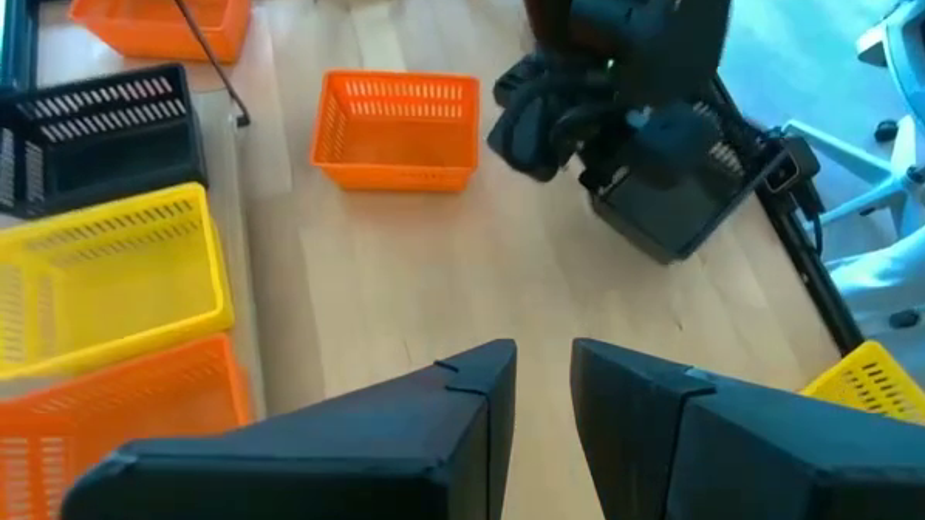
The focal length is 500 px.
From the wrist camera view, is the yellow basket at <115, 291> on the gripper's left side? yes
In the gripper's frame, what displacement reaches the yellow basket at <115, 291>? 332 mm left / 97 mm down / 286 mm forward
